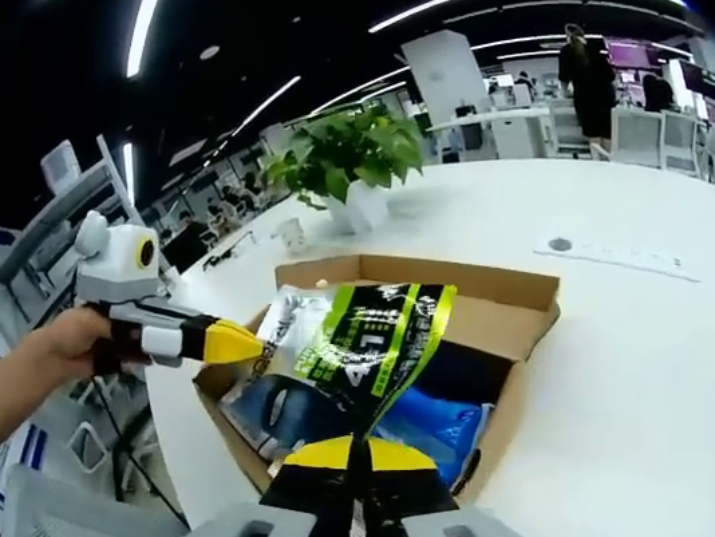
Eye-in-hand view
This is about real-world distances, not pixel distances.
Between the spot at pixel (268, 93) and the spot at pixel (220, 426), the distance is 608.5 cm.
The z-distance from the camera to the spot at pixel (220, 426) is 19.7 cm.
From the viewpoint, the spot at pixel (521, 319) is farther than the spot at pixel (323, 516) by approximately 20.3 cm.
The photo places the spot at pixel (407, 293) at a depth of 15.8 cm.
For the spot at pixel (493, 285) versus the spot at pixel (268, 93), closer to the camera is the spot at pixel (493, 285).
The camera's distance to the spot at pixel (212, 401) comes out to 25.9 cm.
